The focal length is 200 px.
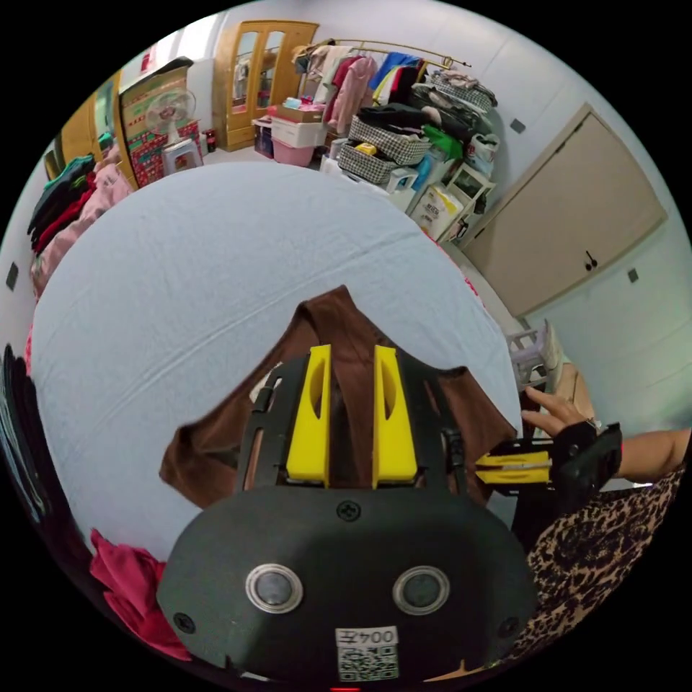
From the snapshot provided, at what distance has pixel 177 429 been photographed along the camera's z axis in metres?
0.177

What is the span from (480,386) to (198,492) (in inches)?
17.36

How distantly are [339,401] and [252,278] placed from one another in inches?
8.22

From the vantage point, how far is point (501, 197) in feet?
4.263

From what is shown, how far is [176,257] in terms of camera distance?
239 mm

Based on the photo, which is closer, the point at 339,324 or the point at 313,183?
the point at 339,324

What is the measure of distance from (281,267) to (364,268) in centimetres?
13.1

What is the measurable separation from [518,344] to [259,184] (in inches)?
85.18

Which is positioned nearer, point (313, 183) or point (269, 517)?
point (269, 517)

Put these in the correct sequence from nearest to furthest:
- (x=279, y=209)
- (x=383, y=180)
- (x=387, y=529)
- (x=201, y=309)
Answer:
(x=387, y=529) → (x=201, y=309) → (x=279, y=209) → (x=383, y=180)

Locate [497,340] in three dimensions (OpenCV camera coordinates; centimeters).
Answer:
(30.9, -2.5, 35.8)

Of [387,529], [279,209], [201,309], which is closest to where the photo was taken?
[387,529]

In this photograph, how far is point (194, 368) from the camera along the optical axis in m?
0.207

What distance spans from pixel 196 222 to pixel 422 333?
0.453m

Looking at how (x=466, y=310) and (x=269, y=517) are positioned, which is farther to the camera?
(x=466, y=310)

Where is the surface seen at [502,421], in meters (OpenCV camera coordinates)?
(0.274, 0.122, 0.290)

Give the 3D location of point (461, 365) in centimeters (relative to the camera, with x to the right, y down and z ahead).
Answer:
(18.7, 2.2, 30.9)

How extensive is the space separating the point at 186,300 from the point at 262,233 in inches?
6.47

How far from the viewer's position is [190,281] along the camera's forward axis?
23.5 cm

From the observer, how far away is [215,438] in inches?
7.50

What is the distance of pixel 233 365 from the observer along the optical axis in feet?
0.730

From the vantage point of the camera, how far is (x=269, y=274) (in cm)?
26.9

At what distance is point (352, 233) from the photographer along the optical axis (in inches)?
13.19
